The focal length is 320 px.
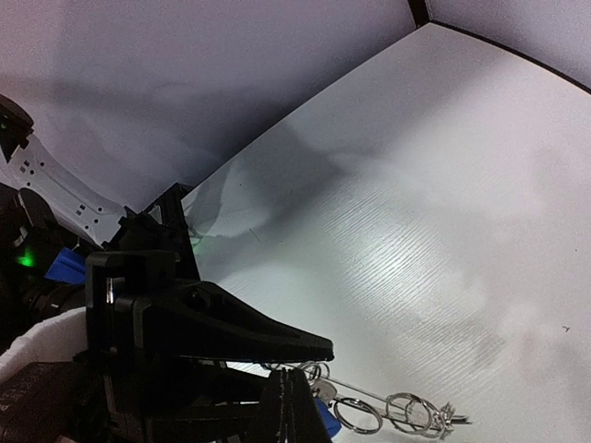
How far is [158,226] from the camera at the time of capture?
48.6 cm

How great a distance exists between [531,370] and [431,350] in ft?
0.374

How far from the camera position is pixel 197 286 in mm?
149

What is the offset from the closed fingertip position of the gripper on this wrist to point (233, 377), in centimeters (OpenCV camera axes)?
(-2.6, 2.2, 4.2)

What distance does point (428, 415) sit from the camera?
0.259 meters

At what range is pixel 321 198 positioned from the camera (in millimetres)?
473

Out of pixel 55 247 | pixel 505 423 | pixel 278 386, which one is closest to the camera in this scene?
pixel 278 386

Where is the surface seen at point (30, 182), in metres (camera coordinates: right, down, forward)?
(-0.348, -0.054, 0.329)

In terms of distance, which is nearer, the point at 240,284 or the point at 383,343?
the point at 383,343

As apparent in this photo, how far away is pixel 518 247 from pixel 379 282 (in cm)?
17.4

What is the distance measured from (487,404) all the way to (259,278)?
338 mm

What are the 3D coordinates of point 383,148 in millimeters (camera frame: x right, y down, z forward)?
(148, -114, 463)

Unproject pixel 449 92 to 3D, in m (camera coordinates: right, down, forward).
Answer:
(0.272, -0.218, 0.454)

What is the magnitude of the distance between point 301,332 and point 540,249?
1.033 ft

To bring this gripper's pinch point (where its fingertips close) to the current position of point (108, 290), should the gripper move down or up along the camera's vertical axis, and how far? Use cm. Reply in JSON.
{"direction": "up", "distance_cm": 2.4}

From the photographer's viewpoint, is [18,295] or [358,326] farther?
[358,326]

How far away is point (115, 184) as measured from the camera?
641 millimetres

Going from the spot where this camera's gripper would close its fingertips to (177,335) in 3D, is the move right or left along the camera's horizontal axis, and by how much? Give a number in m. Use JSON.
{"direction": "left", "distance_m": 0.041}

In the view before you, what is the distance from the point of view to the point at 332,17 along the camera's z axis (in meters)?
0.575

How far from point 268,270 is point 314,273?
74mm

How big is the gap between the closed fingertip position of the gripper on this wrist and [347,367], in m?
0.270

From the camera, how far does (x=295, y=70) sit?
632mm

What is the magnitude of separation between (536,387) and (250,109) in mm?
684

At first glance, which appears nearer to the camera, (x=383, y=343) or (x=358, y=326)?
(x=383, y=343)

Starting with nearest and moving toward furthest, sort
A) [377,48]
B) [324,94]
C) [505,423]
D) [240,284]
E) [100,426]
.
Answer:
[100,426] < [505,423] < [240,284] < [324,94] < [377,48]

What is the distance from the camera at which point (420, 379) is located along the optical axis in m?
0.284

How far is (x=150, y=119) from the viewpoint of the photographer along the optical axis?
1.906 feet
